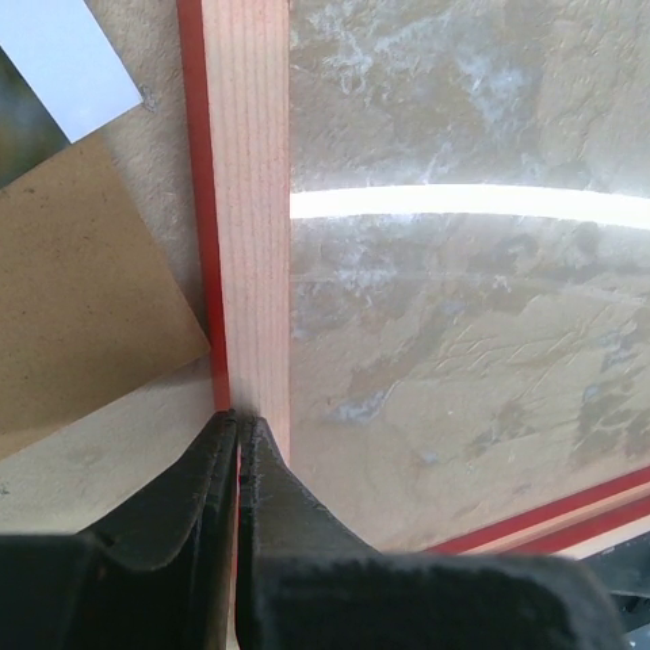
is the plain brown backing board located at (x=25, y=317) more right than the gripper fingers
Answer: No
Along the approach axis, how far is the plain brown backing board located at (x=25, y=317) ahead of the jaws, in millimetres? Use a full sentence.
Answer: Along the gripper's pointing direction, the plain brown backing board located at (x=25, y=317) lies ahead of the fingertips by 8 millimetres.
